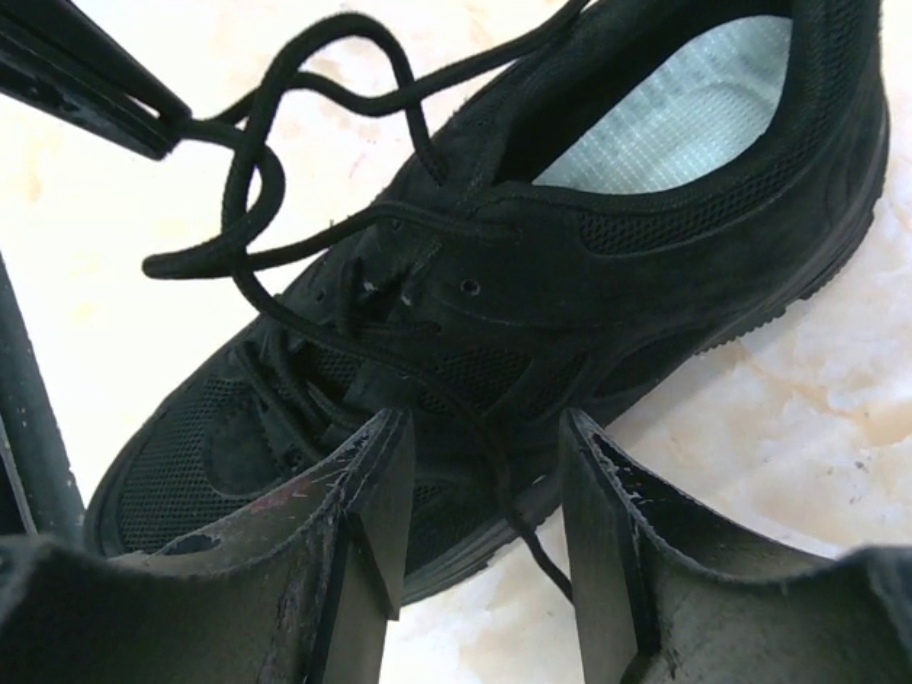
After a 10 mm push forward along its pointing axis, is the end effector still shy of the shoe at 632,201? Yes
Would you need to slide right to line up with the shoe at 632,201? Yes
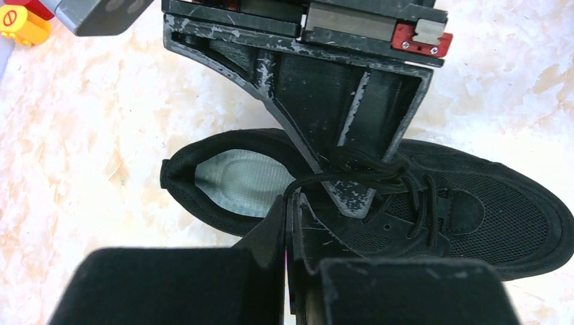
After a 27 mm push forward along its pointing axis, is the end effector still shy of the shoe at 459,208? No
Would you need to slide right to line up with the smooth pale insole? No
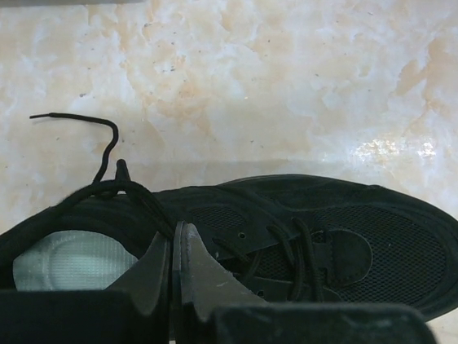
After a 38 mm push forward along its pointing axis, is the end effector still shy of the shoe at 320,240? No
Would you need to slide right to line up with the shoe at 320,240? Yes
